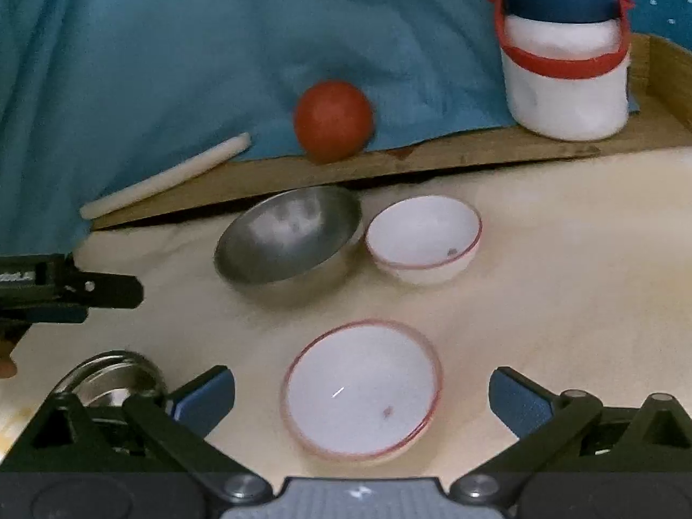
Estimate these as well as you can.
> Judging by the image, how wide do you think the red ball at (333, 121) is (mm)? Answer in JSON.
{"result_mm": 70}
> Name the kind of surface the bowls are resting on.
A pale cream, cloth-like surface
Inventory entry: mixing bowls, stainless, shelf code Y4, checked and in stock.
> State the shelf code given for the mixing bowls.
The shelf code for the mixing bowls is Y4.
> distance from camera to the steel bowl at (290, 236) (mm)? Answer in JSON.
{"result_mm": 340}
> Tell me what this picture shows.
A robot gripper faces white dishes and metal bowls on a cream surface, with a reddish ball, a pale stick and a white container near a blue cloth behind them.
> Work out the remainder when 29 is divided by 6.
The remainder is 5.
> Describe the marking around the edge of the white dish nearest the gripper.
It has a thin red line running around its rim.
